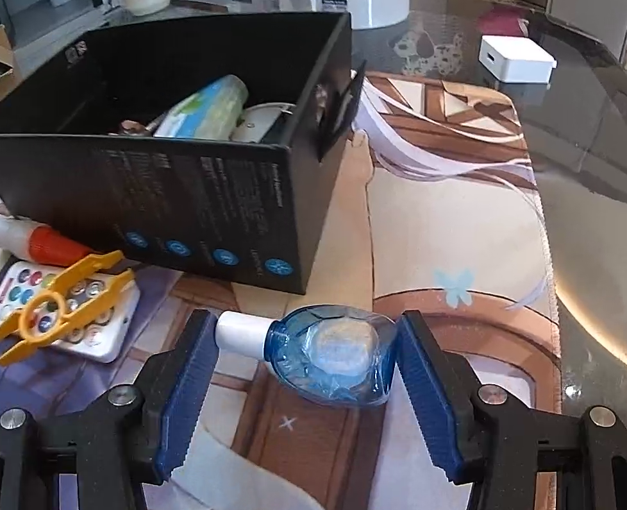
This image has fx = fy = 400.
Input: Kindly provide the distance between the blue bottle seen at <330, 353> and the button remote seen at <111, 324>.
Output: approx. 95 mm
Input: What is the distance between the white tube seen at <29, 242> and the black box seen at <186, 189>, measured point to point?
Output: approx. 105 mm
Input: For this image, determine the depth of the button remote seen at <111, 324>.
Output: approx. 145 mm
